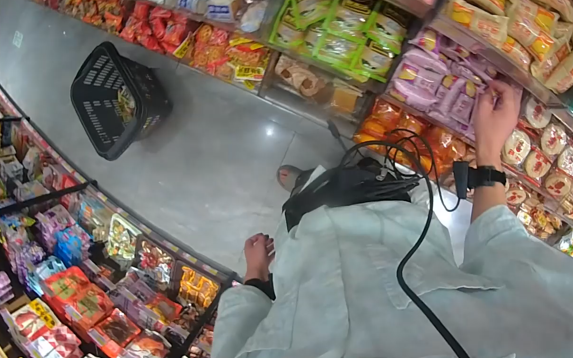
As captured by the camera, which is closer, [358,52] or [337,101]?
[358,52]

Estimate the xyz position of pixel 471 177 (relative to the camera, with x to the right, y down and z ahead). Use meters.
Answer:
(0.327, 0.004, 0.444)

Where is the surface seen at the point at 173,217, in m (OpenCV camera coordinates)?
(-0.680, 0.239, 1.649)

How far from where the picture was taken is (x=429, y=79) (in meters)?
0.524

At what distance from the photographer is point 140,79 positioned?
50.04 inches

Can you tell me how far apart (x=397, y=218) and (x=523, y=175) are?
424 millimetres

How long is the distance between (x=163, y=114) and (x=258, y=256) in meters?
1.177

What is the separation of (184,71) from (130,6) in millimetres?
646

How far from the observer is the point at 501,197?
1.316ft

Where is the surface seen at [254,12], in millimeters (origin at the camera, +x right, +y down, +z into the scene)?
(-81, -367, 570)

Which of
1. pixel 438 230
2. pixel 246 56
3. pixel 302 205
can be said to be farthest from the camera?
pixel 246 56

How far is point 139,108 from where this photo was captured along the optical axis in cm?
112.5

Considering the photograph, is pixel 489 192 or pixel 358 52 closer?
pixel 489 192

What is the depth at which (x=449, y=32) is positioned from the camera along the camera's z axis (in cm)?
37.6

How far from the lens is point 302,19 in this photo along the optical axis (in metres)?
0.562

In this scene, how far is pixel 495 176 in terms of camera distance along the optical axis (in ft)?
1.326

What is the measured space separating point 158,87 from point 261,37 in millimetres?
1140

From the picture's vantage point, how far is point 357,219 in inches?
17.42

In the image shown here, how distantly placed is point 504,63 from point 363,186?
1.130 ft

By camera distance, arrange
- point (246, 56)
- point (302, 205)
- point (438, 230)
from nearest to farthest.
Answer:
point (438, 230), point (302, 205), point (246, 56)

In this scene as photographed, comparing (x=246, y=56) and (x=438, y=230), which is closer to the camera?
(x=438, y=230)

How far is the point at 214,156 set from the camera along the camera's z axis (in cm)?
154.8

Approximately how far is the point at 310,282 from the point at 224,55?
0.699 meters
